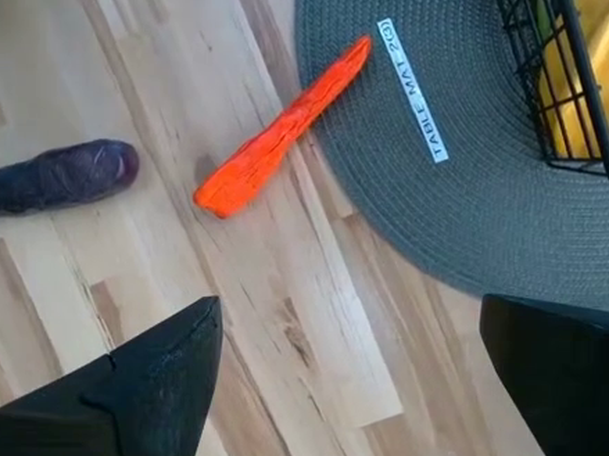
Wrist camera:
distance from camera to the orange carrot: 280 millimeters
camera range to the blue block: No blue block visible
